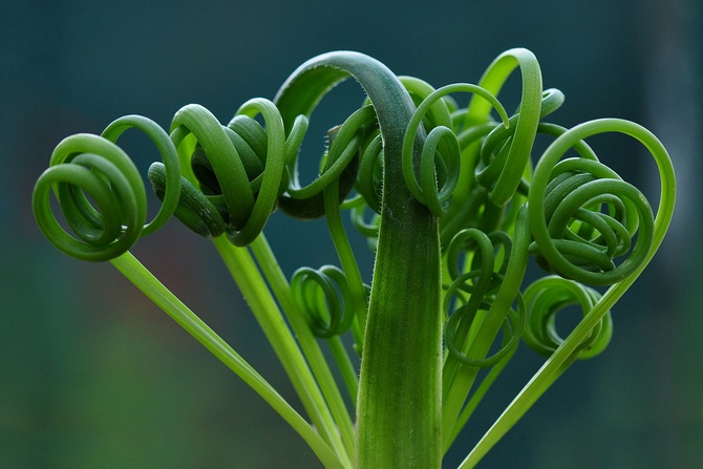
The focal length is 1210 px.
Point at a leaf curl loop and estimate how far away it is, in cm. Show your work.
Pixel: (589, 211)
Edge pixels: (587, 123), (593, 284)
Span in the image = sqrt((593 - 587)^2 + (284 - 123)^2) = 161 px
Actual span: about 2.2 cm
Depth = focal length * actual span / span in the image = 1210 * 2.2 / 161 = 16.5 cm
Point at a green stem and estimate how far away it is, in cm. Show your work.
Pixel: (305, 339)
Edge pixels: (257, 238), (352, 452)
Span in the image = sqrt((352 - 257)^2 + (452 - 238)^2) = 234 px
Actual span: about 3.7 cm
Depth = focal length * actual span / span in the image = 1210 * 3.7 / 234 = 19.1 cm
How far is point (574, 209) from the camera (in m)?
0.163
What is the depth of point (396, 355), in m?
0.173
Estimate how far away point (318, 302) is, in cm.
19.6
